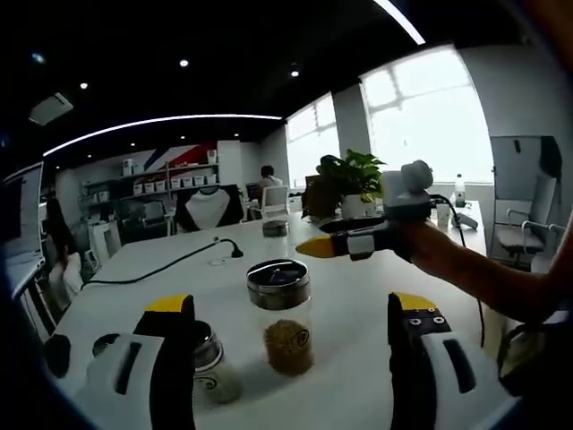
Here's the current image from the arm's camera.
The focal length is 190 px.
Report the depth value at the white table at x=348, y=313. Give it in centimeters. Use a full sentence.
Looking through the camera, the white table at x=348, y=313 is about 24.8 centimeters away.
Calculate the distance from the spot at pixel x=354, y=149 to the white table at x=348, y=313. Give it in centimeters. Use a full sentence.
The vector from the spot at pixel x=354, y=149 to the white table at x=348, y=313 has a length of 283.4 centimeters.
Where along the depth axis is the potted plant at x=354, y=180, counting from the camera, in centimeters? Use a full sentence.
From the lens, the potted plant at x=354, y=180 is about 89.7 centimeters away.
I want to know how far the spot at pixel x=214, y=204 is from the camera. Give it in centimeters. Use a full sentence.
In camera coordinates, the spot at pixel x=214, y=204 has a depth of 115.6 centimeters.
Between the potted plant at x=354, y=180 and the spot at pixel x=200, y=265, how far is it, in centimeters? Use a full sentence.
The estimated distance from the potted plant at x=354, y=180 to the spot at pixel x=200, y=265 is 77.9 centimeters.
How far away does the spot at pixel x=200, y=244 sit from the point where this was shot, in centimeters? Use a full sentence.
The image puts the spot at pixel x=200, y=244 at a depth of 70.5 centimeters.
